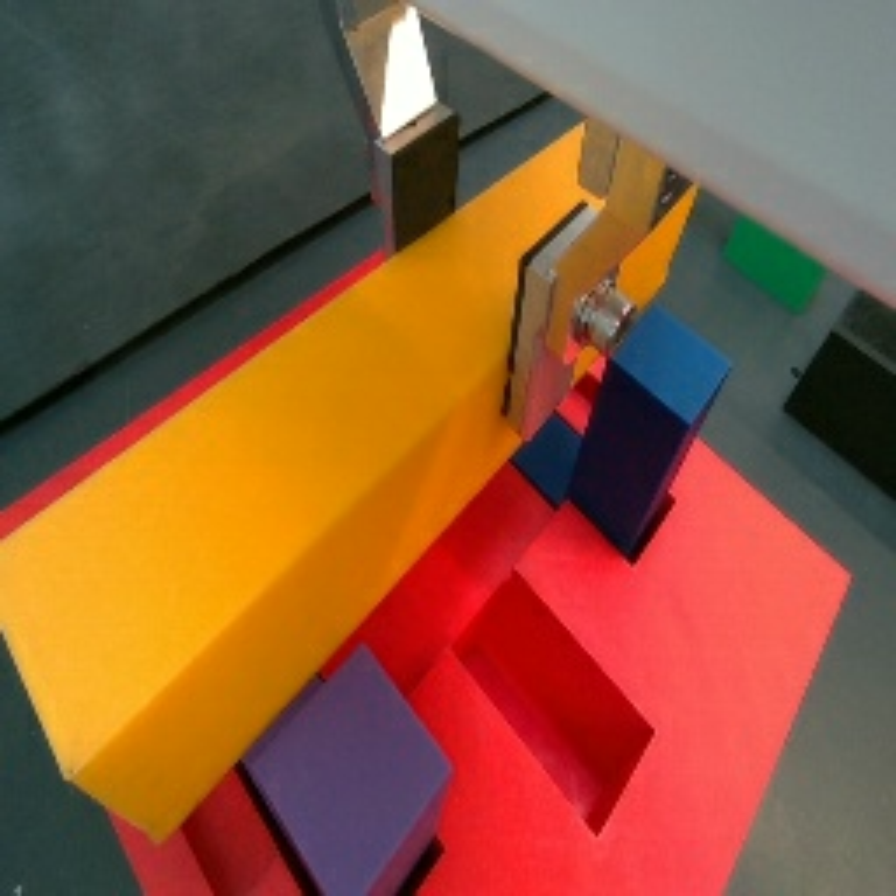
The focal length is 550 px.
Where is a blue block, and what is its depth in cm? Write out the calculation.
Pixel: (656, 397)
Opposite edges: (594, 409), (682, 451)
Apparent size = √((682 − 594)² + (451 − 409)²) = 98 px
Actual size ≈ 3.0 cm
Depth = focal length × actual size / apparent size = 550 × 3.0 / 98 = 16.8 cm
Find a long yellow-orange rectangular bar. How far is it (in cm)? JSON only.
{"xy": [162, 610], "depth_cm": 8.8}
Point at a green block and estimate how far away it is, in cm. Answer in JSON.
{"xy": [789, 274], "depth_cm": 36.8}
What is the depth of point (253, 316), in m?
0.33
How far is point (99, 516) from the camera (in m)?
0.10
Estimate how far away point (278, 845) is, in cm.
15.9
